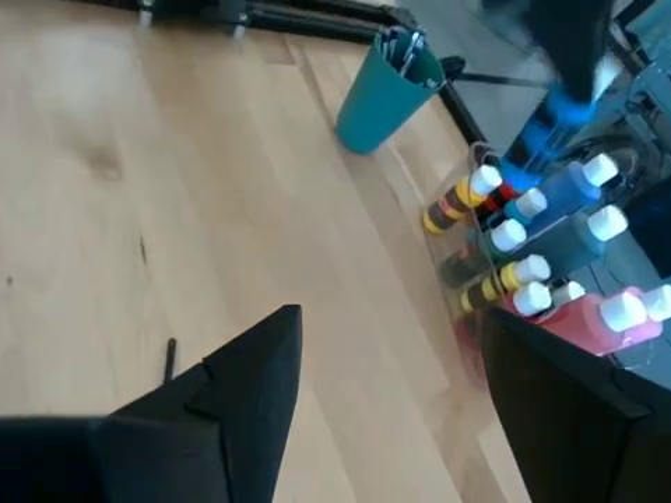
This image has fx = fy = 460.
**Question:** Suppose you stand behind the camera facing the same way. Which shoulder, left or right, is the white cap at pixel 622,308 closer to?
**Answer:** right

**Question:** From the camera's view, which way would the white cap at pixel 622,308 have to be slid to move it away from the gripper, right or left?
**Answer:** right

